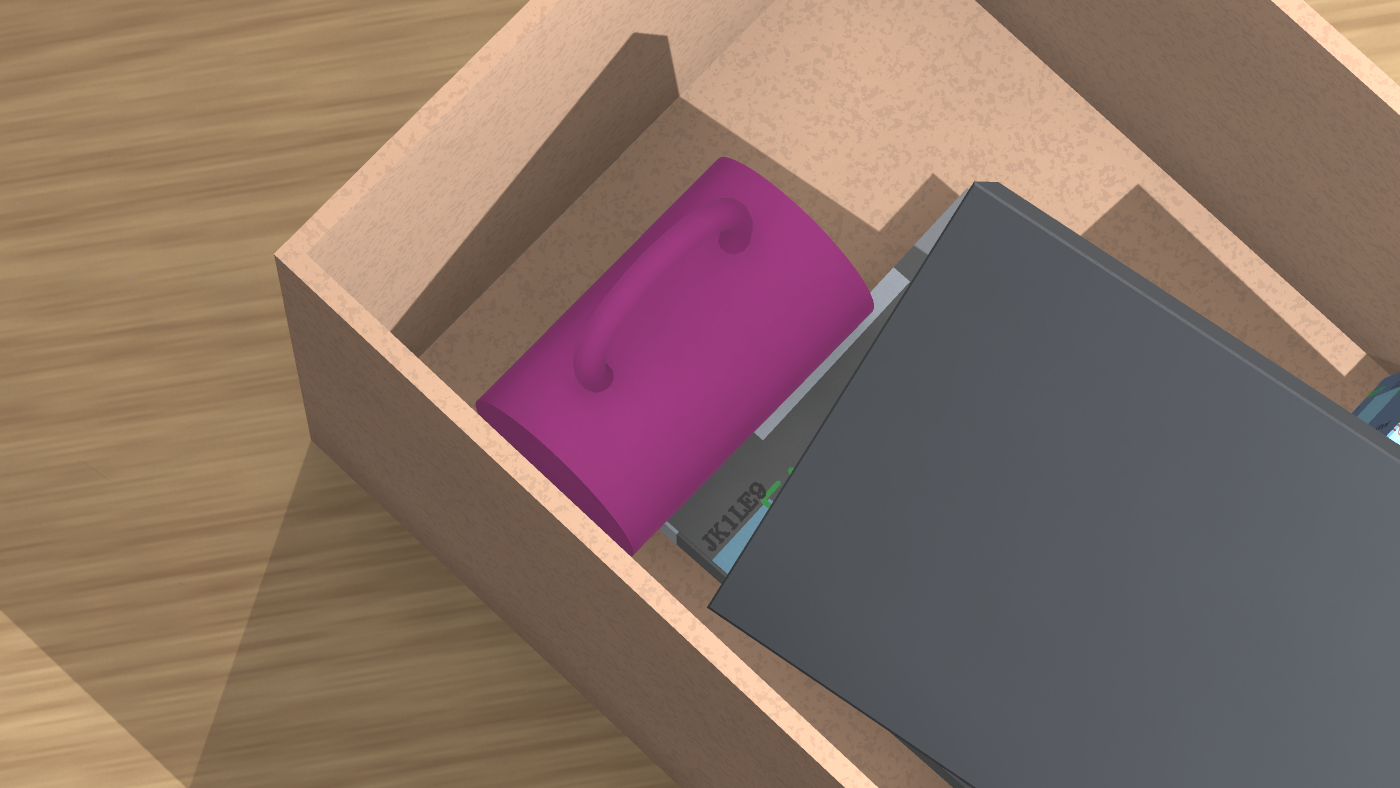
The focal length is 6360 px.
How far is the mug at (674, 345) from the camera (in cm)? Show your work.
True size ≈ 6.8 cm
Edge pixels: (603, 274), (757, 427)
Size in pixels = √((757 - 603)² + (427 - 274)²) = 217 px
Depth = focal length × true size / size in pixels = 6360 × 6.8 / 217 = 199.3 cm
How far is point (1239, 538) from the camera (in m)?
1.807
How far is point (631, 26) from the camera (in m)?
1.930
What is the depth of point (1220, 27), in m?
1.893
